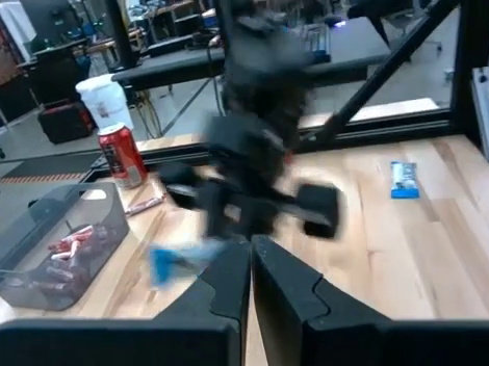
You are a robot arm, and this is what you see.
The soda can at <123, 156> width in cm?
About 6.2 cm.

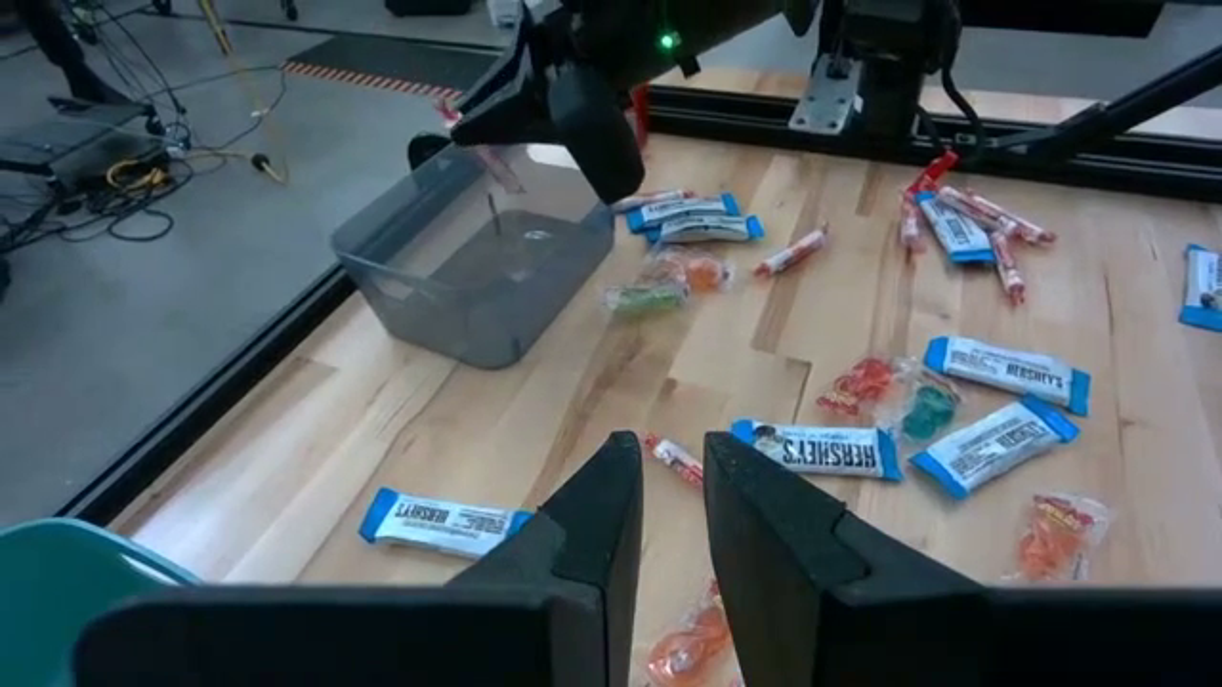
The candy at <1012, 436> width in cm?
About 3.0 cm.

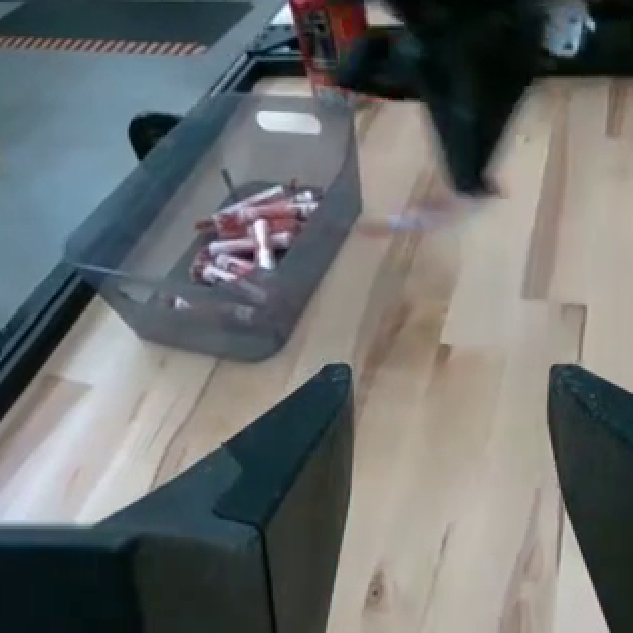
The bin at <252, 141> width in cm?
About 21.8 cm.

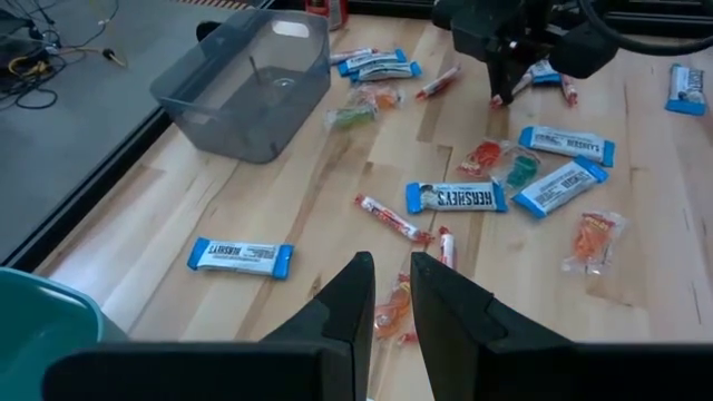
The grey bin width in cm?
About 21.7 cm.

